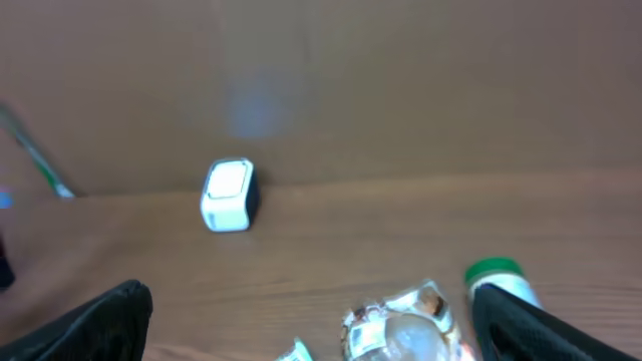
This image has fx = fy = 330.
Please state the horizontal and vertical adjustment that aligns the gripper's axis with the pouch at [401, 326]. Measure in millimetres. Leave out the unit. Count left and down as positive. [-87, 214]
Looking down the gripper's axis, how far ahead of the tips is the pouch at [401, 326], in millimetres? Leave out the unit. 177
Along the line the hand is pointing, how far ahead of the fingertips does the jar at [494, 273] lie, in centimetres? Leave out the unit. 21.6
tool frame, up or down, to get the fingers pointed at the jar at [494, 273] down
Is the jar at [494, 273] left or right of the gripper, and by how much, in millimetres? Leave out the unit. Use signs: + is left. -195
